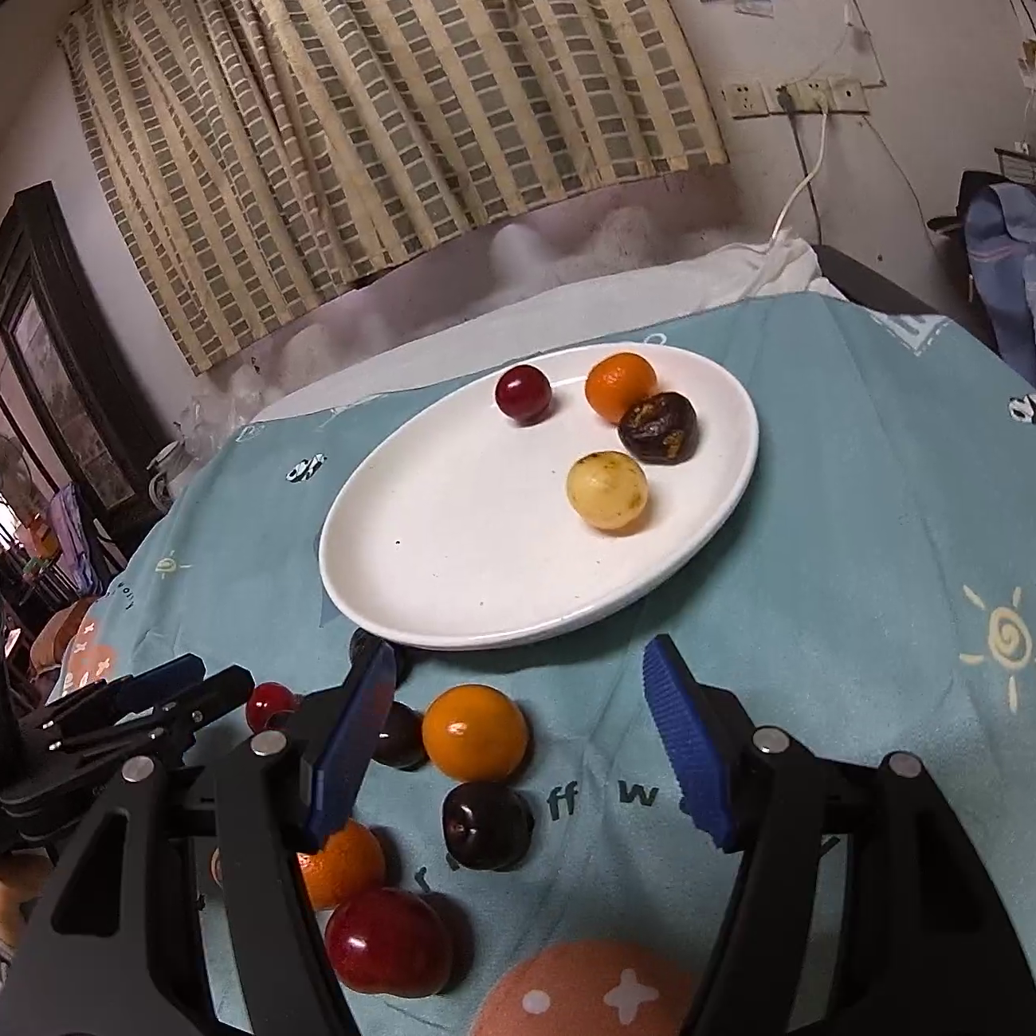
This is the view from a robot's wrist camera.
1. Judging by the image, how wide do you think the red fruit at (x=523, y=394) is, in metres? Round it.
0.04
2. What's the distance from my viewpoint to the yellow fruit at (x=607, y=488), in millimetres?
218
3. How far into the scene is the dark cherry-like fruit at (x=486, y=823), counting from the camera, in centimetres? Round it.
13
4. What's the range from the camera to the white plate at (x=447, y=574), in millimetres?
257
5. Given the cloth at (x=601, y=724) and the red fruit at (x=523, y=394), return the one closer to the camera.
cloth
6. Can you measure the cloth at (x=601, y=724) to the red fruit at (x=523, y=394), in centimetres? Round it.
23
